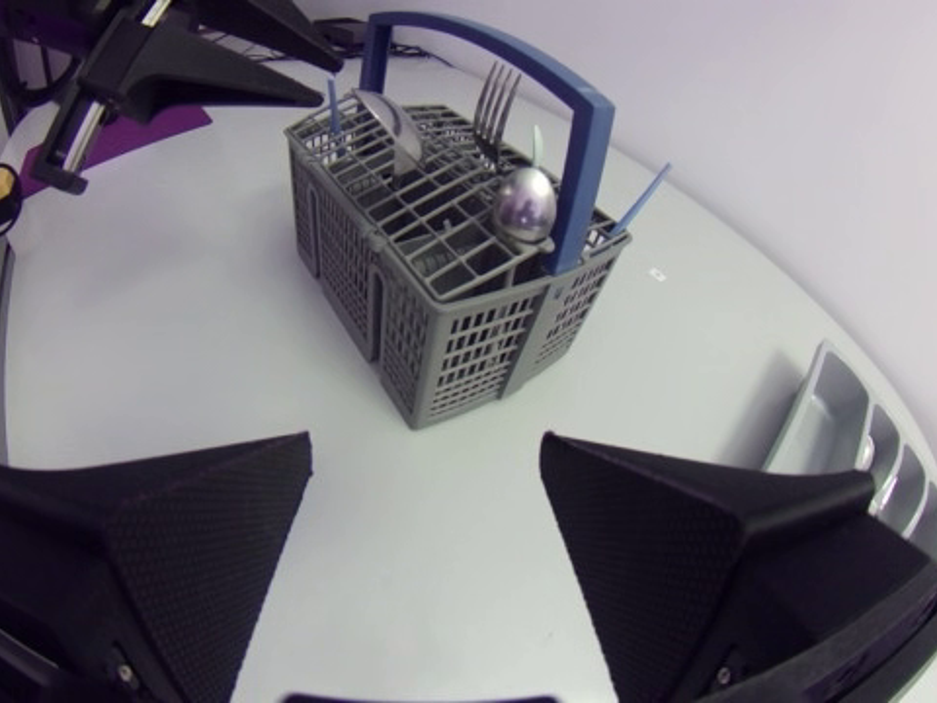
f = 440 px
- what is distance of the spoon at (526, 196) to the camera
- Around 18.5 cm.
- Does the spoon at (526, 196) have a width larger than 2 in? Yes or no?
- No.
